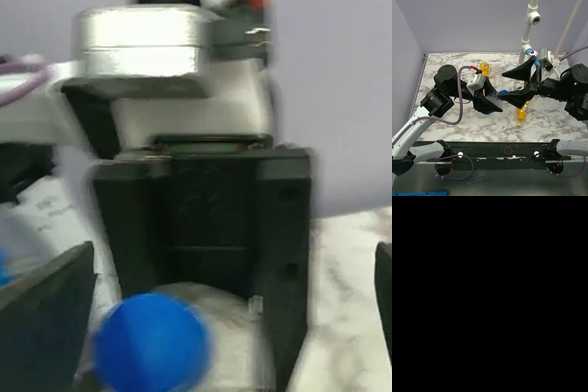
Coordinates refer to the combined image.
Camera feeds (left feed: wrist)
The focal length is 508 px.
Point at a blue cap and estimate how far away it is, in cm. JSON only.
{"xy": [151, 347], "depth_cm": 13.7}
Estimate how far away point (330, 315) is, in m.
0.750
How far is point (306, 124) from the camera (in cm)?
82.1
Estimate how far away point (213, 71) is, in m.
0.195
